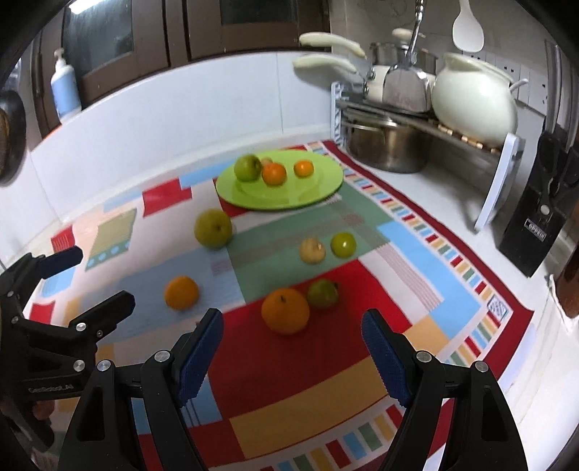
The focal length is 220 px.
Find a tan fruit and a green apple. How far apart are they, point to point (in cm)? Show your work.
Tan fruit: pixel (312, 252), depth: about 23.3 cm
Green apple: pixel (214, 228), depth: about 24.6 cm
Offset across the image: about 11.5 cm
Depth offset = 24.6 - 23.3 = 1.3 cm
Total distance = sqrt(offset across the image^2 + depth offset^2) = sqrt(11.5^2 + 1.3^2) = 11.6 cm
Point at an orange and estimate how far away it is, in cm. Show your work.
Pixel: (284, 308)
Edges: (261, 311), (309, 311)
Size in pixels = 309 - 261 = 48 px
True size: about 4.0 cm
Depth = focal length * true size / size in pixels = 220 * 4.0 / 48 = 18.3 cm
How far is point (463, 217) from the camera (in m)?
0.298
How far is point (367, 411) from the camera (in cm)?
13.3
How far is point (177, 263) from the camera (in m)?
0.258
